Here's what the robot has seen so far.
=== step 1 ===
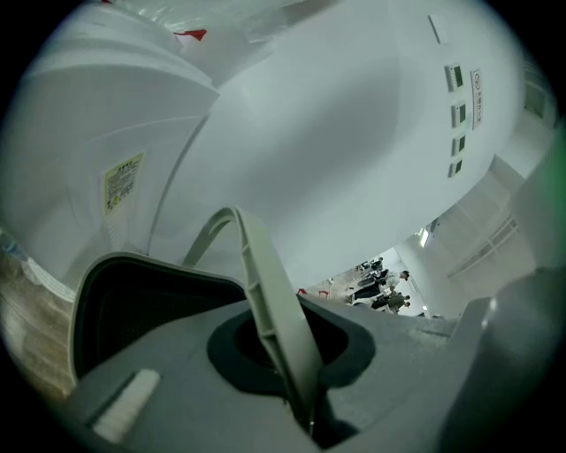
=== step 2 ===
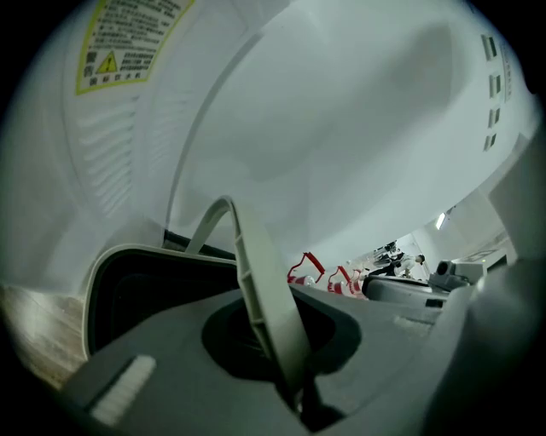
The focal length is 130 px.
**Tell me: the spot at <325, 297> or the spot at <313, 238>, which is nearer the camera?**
In the depth comparison of the spot at <325, 297> and the spot at <313, 238>, the closer one is the spot at <325, 297>.

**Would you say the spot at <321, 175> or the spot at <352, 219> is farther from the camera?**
Of the spot at <321, 175> and the spot at <352, 219>, the more remote from the camera is the spot at <352, 219>.

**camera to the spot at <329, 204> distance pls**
From the viewpoint of this photo, the spot at <329, 204> is 37.2 centimeters away.

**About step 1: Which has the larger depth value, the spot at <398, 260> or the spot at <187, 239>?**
Checking the spot at <398, 260> against the spot at <187, 239>, the farther from the camera turns out to be the spot at <398, 260>.

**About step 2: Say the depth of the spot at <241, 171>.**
Measured from the camera, the spot at <241, 171> is 28.5 centimeters away.

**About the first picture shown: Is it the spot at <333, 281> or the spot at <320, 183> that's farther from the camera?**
Of the spot at <333, 281> and the spot at <320, 183>, the more distant from the viewpoint is the spot at <333, 281>.

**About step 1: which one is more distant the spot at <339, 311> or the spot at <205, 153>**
Between the spot at <339, 311> and the spot at <205, 153>, the more distant from the lens is the spot at <205, 153>.

